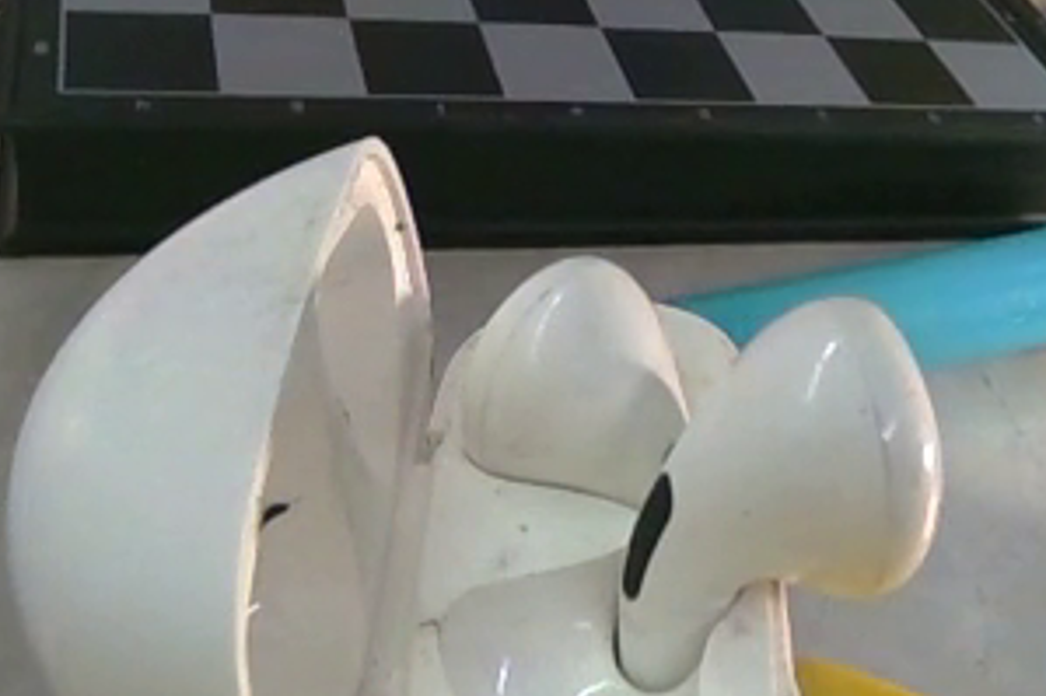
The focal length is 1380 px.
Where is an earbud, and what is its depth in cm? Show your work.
Pixel: (806, 466)
Opposite edges: (631, 545), (931, 410)
Span in the image = √((931 − 631)² + (545 − 410)²) = 329 px
True span ≈ 1.6 cm
Distance = focal length × true span / span in the image = 1380 × 1.6 / 329 = 6.7 cm
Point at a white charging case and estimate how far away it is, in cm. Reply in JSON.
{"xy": [309, 624], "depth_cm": 6.5}
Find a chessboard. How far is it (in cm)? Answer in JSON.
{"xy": [589, 54], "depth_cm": 42.0}
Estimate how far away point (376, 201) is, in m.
0.085
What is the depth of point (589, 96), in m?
0.402
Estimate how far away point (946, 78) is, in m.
0.457
